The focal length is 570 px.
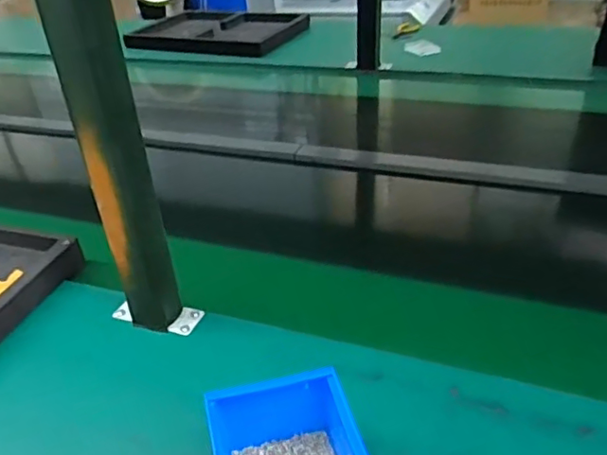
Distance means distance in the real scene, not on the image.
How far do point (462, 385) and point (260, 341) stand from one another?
0.673ft

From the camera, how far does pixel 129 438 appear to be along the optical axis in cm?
50.4

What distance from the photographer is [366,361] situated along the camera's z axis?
545mm

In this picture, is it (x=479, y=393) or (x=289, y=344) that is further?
(x=289, y=344)

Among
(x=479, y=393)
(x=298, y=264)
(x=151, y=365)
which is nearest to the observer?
(x=479, y=393)

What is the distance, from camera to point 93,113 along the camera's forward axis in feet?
1.574

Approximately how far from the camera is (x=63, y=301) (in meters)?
0.640

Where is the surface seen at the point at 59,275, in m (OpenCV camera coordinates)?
(-0.298, 0.060, 0.678)

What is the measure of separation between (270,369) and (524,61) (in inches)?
43.99

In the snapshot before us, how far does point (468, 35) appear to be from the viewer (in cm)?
154.6

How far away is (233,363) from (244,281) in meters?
0.203

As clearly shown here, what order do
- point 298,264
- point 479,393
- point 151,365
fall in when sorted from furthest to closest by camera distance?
point 298,264 → point 151,365 → point 479,393

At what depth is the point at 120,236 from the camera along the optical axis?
1.800ft

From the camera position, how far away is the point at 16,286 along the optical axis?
2.119 feet

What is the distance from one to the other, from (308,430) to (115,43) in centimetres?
36.1

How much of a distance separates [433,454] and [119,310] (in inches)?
14.51

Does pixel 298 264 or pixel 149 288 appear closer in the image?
pixel 149 288

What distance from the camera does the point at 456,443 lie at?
0.469 metres

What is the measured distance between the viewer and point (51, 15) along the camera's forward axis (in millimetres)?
444

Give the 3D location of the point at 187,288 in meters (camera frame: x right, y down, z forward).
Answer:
(-0.156, 0.083, 0.749)

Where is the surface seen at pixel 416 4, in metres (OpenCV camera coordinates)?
(0.315, -0.627, 1.713)

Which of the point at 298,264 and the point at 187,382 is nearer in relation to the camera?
the point at 187,382

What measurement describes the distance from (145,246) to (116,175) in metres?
0.083
